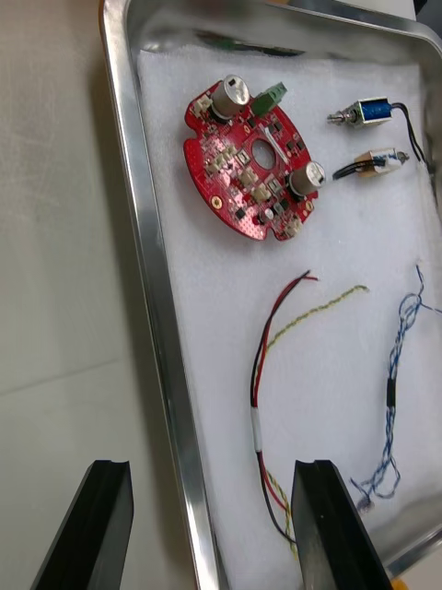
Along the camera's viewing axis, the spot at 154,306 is 0.17m out.
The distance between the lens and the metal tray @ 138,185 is 0.17m.
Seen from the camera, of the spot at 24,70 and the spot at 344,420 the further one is the spot at 344,420.
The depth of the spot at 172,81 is 0.20m.
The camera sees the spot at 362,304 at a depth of 0.27m.
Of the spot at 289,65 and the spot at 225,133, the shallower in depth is the spot at 225,133.
